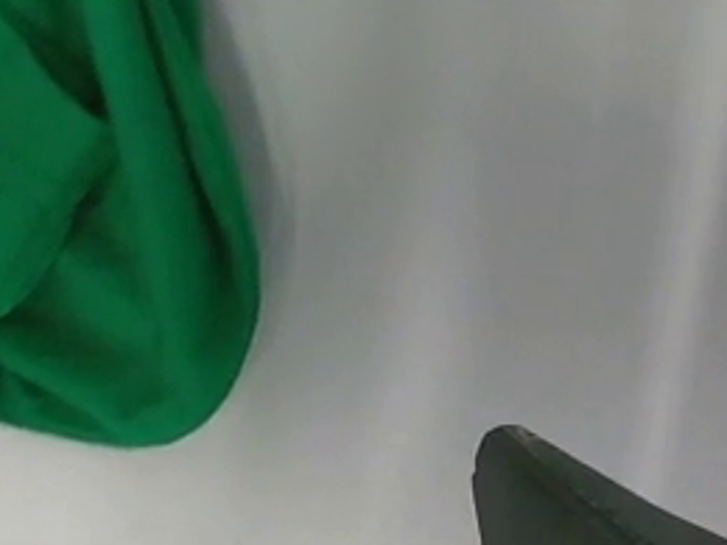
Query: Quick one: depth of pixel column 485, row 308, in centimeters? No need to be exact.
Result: about 22 centimeters
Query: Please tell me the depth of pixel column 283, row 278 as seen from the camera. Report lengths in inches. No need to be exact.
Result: about 9 inches
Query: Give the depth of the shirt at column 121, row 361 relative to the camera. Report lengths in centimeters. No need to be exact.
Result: about 23 centimeters
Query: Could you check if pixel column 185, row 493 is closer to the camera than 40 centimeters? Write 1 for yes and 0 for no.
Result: 1
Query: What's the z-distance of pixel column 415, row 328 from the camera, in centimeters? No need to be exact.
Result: about 23 centimeters
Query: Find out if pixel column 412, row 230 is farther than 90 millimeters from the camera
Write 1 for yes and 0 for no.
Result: 1
